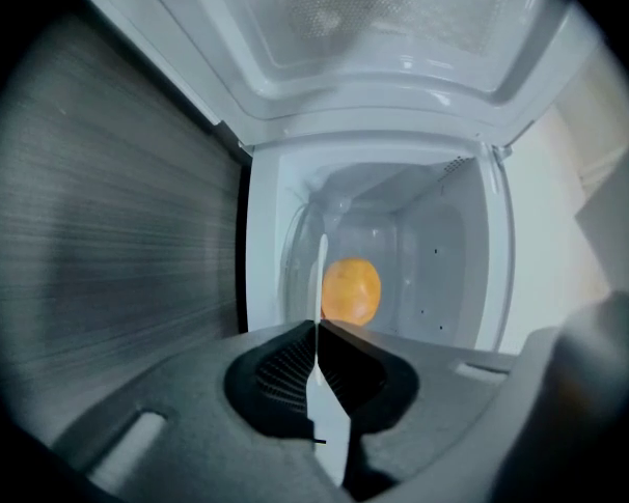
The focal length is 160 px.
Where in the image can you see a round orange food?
(352, 289)

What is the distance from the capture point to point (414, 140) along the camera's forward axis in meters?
0.10

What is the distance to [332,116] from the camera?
90mm

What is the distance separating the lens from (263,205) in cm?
12.9

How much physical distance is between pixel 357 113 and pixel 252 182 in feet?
0.34

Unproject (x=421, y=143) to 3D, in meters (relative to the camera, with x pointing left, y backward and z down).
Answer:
(-0.090, -0.098, -0.090)

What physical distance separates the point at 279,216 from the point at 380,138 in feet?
0.36

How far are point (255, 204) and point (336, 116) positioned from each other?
0.317ft

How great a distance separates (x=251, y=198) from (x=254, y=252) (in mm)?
49

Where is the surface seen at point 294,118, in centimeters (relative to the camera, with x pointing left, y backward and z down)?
(1.5, -9.4, -9.9)

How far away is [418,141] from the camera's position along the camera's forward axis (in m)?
0.10

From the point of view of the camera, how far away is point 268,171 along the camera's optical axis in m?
0.13

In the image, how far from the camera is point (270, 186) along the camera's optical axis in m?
0.13

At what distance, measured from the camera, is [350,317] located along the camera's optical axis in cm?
14.7

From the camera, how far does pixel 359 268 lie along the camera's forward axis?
0.14m
